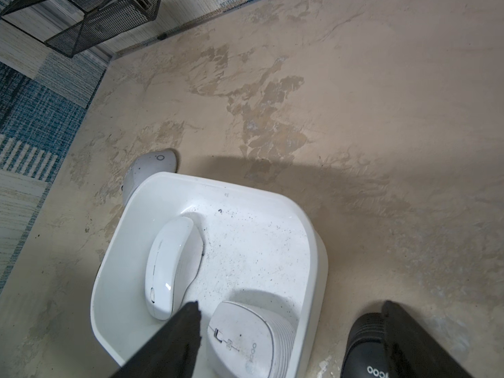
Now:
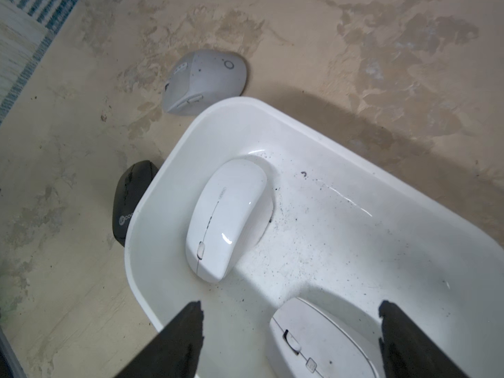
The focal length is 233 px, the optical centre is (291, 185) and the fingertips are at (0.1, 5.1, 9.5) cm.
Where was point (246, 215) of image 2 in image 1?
[179, 255]
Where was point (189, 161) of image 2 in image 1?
[133, 231]
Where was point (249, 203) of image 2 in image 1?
[180, 245]
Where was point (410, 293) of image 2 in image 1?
[298, 264]
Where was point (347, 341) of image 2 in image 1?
[251, 315]
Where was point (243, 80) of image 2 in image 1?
[173, 163]
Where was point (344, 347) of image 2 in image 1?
[249, 320]
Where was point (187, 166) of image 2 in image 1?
[132, 235]
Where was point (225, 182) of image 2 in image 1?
[162, 236]
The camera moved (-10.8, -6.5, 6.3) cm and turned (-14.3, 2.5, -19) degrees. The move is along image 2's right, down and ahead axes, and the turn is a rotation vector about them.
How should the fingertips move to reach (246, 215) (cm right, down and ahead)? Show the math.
Match in image 1: (179, 255)
Lens distortion: small
Corrected for the turn = (179, 255) rotated by (14.3, -2.5, 19) degrees = (162, 155)
Disparity in x = 162 - 246 = -84 px
Pixels from centre = 162 - 291 = -129 px
Depth = (focal length * move right - pixels from centre * move ahead) / disparity = (233 * (-10.8) - (-129) * 6.3) / (-84) = (-2516.4 - (-812.7)) / (-84) = -1703.7 / (-84) = 20.3 cm
Right of the camera = (x - centre x) * depth / focal length = (246 - 291) * 20.3 / 233 = -3.9 cm
Down from the camera = (y - centre y) * depth / focal length = (215 - 185) * 20.3 / 233 = 2.6 cm
From the fingertips = (right, down, depth) - fingertips = (-3.9, 2.6, 20.3) - (0.1, 5.1, 9.5) = (-4.0, -2.5, 10.8) cm
If I closed now, would that point be between the fingertips? no
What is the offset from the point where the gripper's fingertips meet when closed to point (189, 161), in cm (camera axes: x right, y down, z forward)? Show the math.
Match in image 1: (133, 231)
Lens distortion: small
Corrected for the turn = (133, 231) rotated by (14.3, -2.5, 19) degrees = (119, 116)
Disparity in x = 119 - 189 = -70 px
Pixels from centre = 119 - 291 = -172 px
Depth = (focal length * move right - pixels from centre * move ahead) / disparity = (233 * (-10.8) - (-172) * 6.3) / (-70) = (-2516.4 - (-1083.6)) / (-70) = -1432.8 / (-70) = 20.5 cm
Right of the camera = (x - centre x) * depth / focal length = (189 - 291) * 20.5 / 233 = -9.0 cm
Down from the camera = (y - centre y) * depth / focal length = (161 - 185) * 20.5 / 233 = -2.1 cm
From the fingertips = (right, down, depth) - fingertips = (-9.0, -2.1, 20.5) - (0.1, 5.1, 9.5) = (-9.1, -7.2, 11.0) cm
If I closed now, would that point be between the fingertips? no
